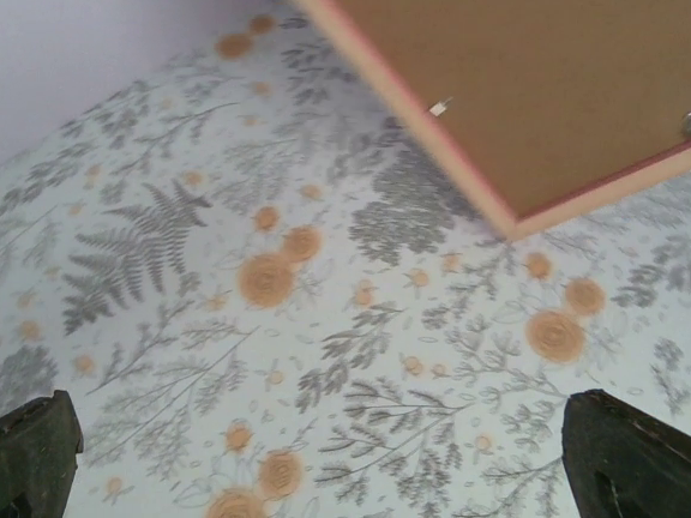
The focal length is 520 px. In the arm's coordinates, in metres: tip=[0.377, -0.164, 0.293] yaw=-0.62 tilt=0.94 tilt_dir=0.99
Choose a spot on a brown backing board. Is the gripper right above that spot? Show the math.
Brown backing board: pixel (578, 42)
Spot straight below the gripper: (339, 490)
Gap right in the picture: about 0.153 m
Gap up in the picture: about 0.235 m
Picture right, in the arm's axes = (cos(yaw), sin(yaw)) = (cos(-0.62), sin(-0.62)) = (0.814, -0.581)
Picture up, in the arm's axes = (-sin(yaw), cos(yaw)) = (0.581, 0.814)
Move = gap right * picture right + gap up * picture up = 0.153 * (0.814, -0.581) + 0.235 * (0.581, 0.814) = (0.261, 0.102) m
Target = tip + move = (0.377, -0.164) + (0.261, 0.102) = (0.638, -0.062) m
Distance to move = sqrt(0.261^2 + 0.102^2) = 0.280 m
Lined up (within 0.02 m)? 0.280 >= 0.02, so no
